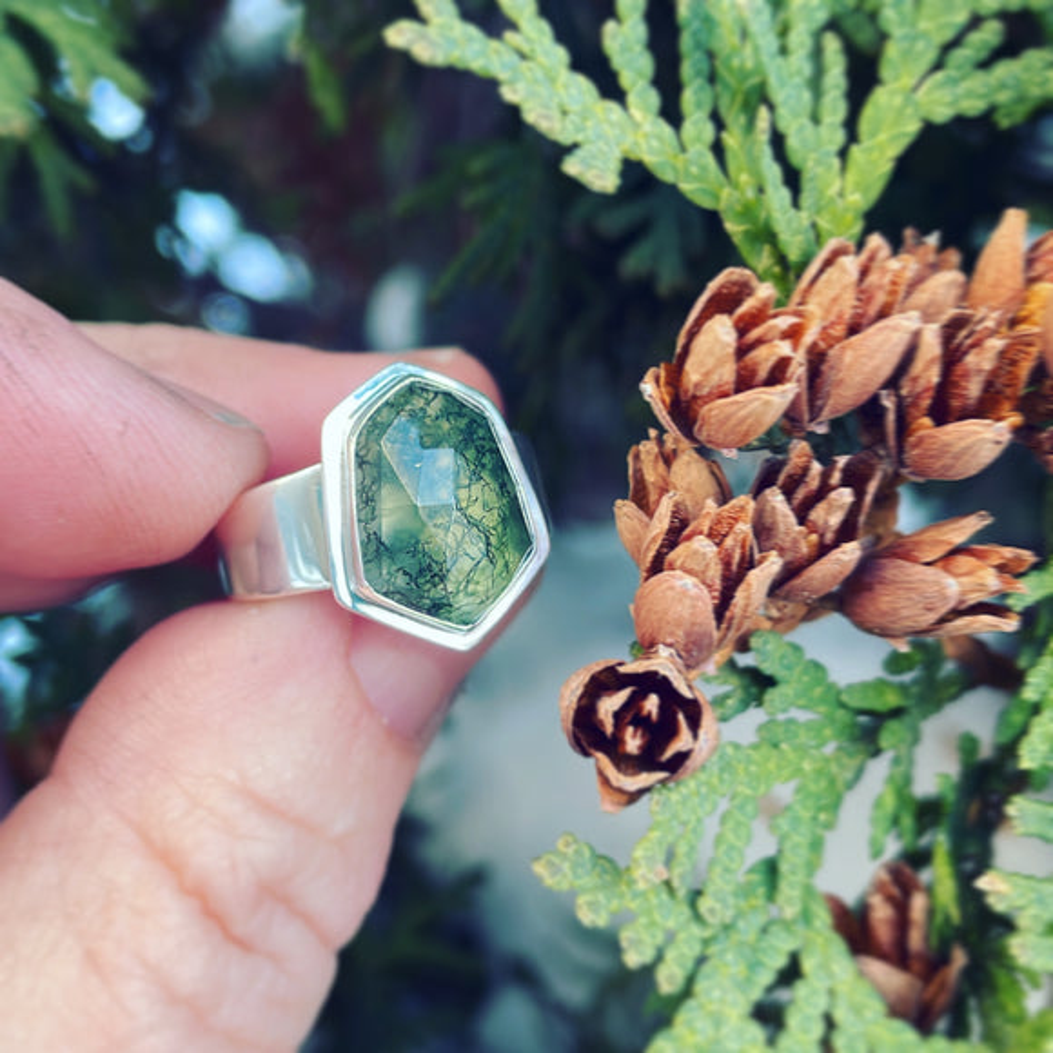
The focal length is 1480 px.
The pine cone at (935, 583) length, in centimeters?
1.1 cm
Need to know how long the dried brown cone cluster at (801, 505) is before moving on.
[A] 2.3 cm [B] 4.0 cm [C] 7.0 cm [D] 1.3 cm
[B]
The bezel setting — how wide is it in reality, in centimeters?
1.4 cm
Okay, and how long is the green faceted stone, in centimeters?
1.7 cm
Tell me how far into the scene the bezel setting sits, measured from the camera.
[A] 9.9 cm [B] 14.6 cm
[A]
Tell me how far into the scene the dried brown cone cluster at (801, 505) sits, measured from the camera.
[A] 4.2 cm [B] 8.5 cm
[B]
